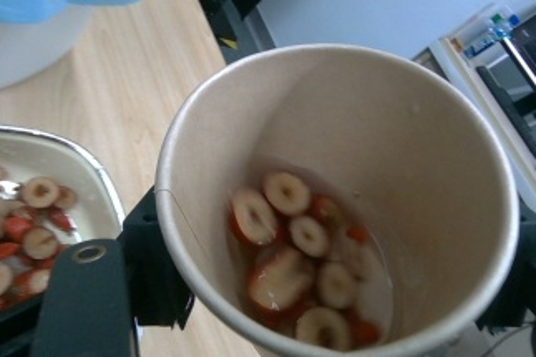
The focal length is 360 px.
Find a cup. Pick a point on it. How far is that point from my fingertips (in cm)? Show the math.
Where the fingertips would meet: pixel (314, 178), depth: about 11.2 cm
Cup: pixel (400, 148), depth: about 10.6 cm
Forward = object depth - fingertip depth = 10.6 - 11.2 = -0.6 cm
Right of the fingertips: about 2.5 cm
Down from the fingertips: about -0.9 cm
Distance = sqrt(forward^2 + right^2 + down^2) = sqrt((-0.6)^2 + 2.5^2 + (-0.9)^2) = 2.7 cm
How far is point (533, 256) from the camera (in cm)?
7.1
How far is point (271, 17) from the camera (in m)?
1.823
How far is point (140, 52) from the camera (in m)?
0.454
